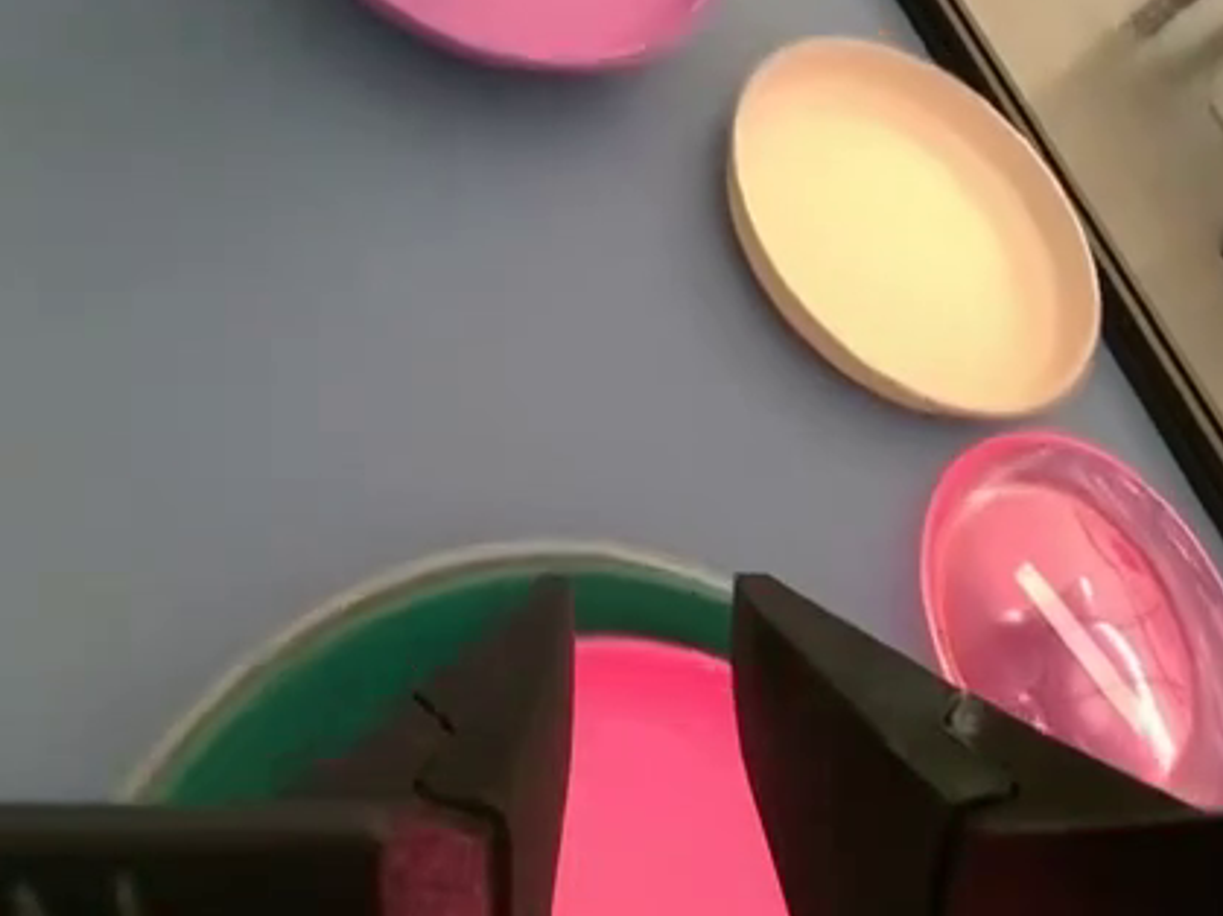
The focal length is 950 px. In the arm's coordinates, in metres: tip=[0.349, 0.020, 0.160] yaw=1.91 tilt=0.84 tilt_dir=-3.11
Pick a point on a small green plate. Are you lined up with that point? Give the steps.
Small green plate: pixel (296, 704)
Going straight down, the gripper lands at: (403, 759)
Error right in the image ~ -0.030 m
Error up in the image ~ 0.011 m
Image right, in the arm's axes = (cos(yaw), sin(yaw)) = (cos(1.91), sin(1.91)) = (-0.333, 0.943)
Image up, in the arm's axes = (-sin(yaw), cos(yaw)) = (-0.943, -0.333)
Move = error right * image right + error up * image up = -0.030 * (-0.333, 0.943) + 0.011 * (-0.943, -0.333) = (0.000, -0.032) m
Goal = tip + move = (0.349, 0.020) + (0.000, -0.032) = (0.349, -0.012) m
Distance to move = sqrt(0.000**2 + (-0.032)**2) = 0.032 m
Lined up (within 0.02 m)? 0.032 >= 0.02, so no
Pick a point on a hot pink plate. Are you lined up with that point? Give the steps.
Hot pink plate: pixel (1087, 631)
Going straight down, the gripper lands at: (403, 759)
Error right in the image ~ 0.256 m
Error up in the image ~ 0.055 m
Image right, in the arm's axes = (cos(yaw), sin(yaw)) = (cos(1.91), sin(1.91)) = (-0.333, 0.943)
Image up, in the arm's axes = (-sin(yaw), cos(yaw)) = (-0.943, -0.333)
Move = error right * image right + error up * image up = 0.256 * (-0.333, 0.943) + 0.055 * (-0.943, -0.333) = (-0.137, 0.223) m
Goal = tip + move = (0.349, 0.020) + (-0.137, 0.223) = (0.212, 0.243) m
Distance to move = sqrt((-0.137)**2 + 0.223**2) = 0.262 m
Lined up (within 0.02 m)? 0.262 >= 0.02, so no
